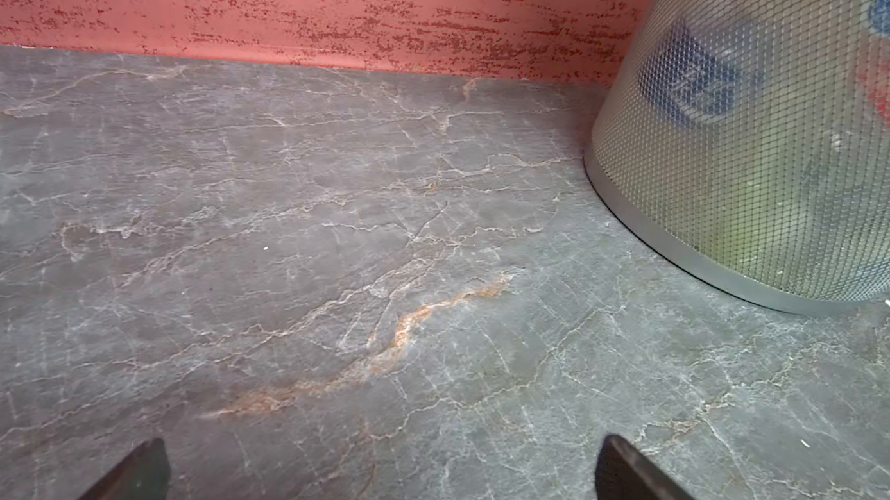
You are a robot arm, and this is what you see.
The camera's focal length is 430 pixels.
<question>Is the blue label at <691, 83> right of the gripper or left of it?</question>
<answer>right</answer>
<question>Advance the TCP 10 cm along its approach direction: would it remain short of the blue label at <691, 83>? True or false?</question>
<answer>true</answer>
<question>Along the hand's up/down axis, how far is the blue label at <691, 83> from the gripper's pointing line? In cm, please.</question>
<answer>3.8 up</answer>
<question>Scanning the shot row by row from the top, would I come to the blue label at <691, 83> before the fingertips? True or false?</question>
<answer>true</answer>
